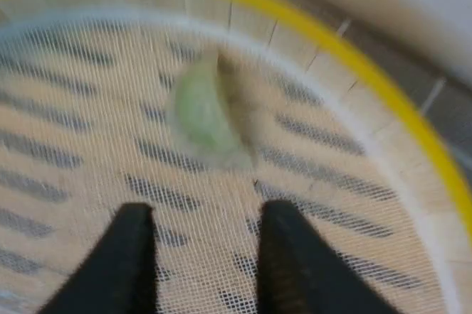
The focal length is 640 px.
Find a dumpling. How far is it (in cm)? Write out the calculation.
Position in the image: (203, 114)
Opposite edges: (188, 68), (220, 167)
Span in pixels = √((220 − 188)² + (167 − 68)²) = 104 px
Physical span ≈ 4.4 cm
Distance from the camera = focal length × physical span ÷ span in pixels = 640 × 4.4 ÷ 104 = 27.1 cm
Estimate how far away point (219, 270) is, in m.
0.256
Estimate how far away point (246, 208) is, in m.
0.260
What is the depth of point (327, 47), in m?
0.243
